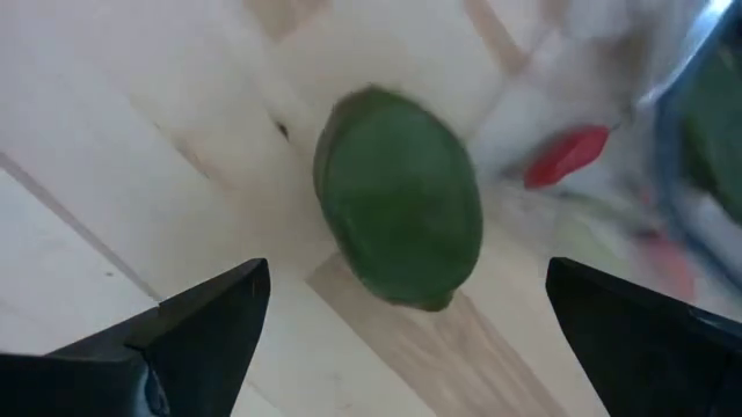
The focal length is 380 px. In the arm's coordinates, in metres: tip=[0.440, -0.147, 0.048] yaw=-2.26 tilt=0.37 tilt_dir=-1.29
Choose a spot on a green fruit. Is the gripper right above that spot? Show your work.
Green fruit: at (395, 184)
Going straight down, the gripper lands at: (402, 273)
Offset right in the picture ≈ -0.002 m
Offset up in the picture ≈ 0.028 m
Picture right, in the arm's axes = (cos(yaw), sin(yaw)) = (cos(-2.26), sin(-2.26)) = (-0.636, -0.772)
Picture up, in the arm's axes = (-sin(yaw), cos(yaw)) = (0.772, -0.636)
Move = offset right · picture right + offset up · picture up = -0.002 · (-0.636, -0.772) + 0.028 · (0.772, -0.636) = (0.023, -0.016) m
Target = tip + move = (0.440, -0.147) + (0.023, -0.016) = (0.463, -0.163) m
Length of the move = √(0.023² + (-0.016)²) = 0.028 m
Lined up (within 0.02 m)? 0.028 ≥ 0.02, so no
